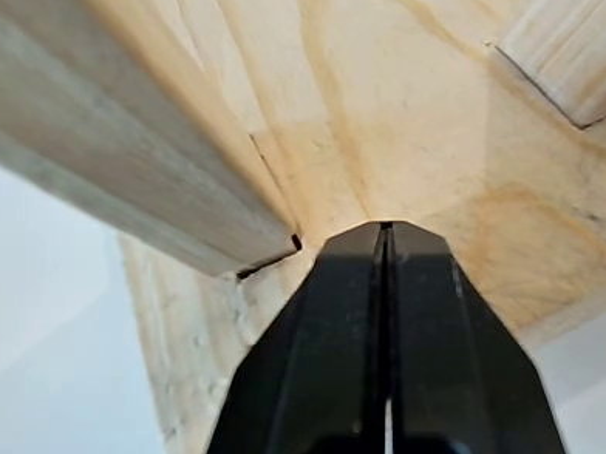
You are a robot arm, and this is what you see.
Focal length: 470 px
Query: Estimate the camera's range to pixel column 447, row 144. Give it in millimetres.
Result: I'd say 113 millimetres.
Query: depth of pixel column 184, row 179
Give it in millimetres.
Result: 80 millimetres or so.
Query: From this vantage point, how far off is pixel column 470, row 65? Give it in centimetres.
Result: It's about 12.6 centimetres away.
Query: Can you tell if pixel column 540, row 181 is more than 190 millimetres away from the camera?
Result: no
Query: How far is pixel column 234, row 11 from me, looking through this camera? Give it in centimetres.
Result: 15.0 centimetres.
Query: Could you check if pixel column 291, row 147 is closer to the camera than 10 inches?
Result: yes
